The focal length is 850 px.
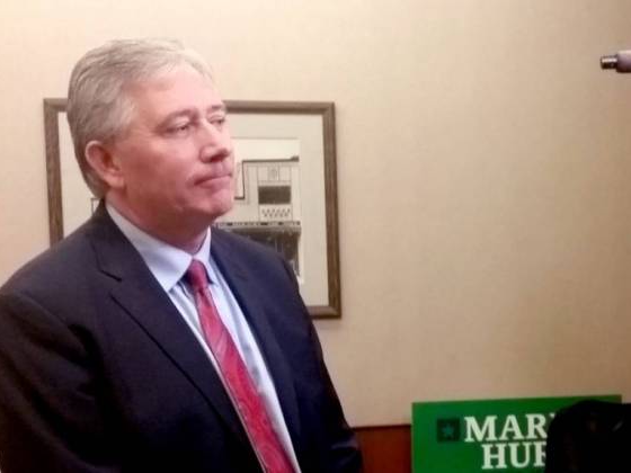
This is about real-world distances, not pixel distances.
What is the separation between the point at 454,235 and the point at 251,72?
605 millimetres

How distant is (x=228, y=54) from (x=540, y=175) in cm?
79

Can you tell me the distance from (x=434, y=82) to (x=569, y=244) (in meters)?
0.51

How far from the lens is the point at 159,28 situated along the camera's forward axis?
1880 mm

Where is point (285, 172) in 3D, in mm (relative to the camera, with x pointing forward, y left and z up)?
(1937, 68, 145)

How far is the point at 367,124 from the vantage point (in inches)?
77.2

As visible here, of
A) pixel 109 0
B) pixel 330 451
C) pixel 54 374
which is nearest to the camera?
pixel 54 374

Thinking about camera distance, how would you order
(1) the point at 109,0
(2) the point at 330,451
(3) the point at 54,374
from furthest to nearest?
(1) the point at 109,0
(2) the point at 330,451
(3) the point at 54,374

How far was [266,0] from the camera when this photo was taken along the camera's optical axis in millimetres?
1919

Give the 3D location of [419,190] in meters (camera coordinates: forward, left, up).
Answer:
(1.98, -0.24, 0.11)

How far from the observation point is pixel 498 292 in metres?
2.02

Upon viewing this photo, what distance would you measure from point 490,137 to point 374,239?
0.37 m

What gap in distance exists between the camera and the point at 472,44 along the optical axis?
6.52ft

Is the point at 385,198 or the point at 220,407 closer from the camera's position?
the point at 220,407

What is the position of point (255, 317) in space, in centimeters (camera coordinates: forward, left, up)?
(130, 9, -12)

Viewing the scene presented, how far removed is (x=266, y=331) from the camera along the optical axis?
4.27 feet

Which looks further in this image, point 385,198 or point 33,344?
point 385,198

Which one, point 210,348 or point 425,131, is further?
point 425,131

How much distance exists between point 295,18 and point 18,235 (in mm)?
780

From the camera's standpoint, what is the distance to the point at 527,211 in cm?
202

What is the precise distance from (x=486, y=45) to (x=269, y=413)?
114cm

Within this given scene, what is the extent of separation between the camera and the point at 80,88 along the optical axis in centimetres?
118

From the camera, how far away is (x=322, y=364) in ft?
4.61
